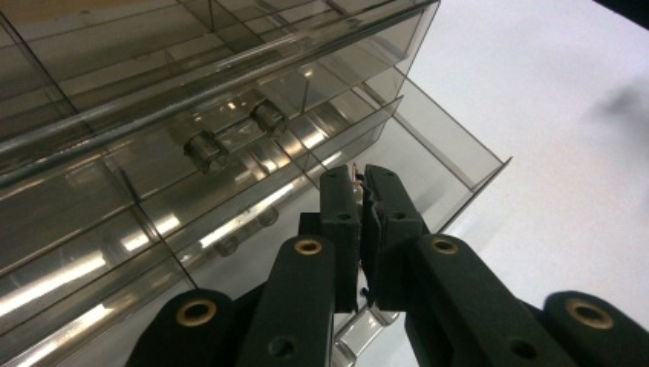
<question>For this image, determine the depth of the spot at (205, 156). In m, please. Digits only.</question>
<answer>0.103</answer>
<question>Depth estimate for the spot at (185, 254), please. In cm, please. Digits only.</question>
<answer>17.1</answer>
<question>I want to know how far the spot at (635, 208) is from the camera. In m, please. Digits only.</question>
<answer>0.255</answer>
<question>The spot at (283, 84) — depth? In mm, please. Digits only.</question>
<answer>120</answer>
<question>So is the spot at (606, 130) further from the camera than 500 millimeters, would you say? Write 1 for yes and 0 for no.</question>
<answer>0</answer>
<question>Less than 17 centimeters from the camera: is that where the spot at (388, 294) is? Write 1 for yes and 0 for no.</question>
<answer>1</answer>
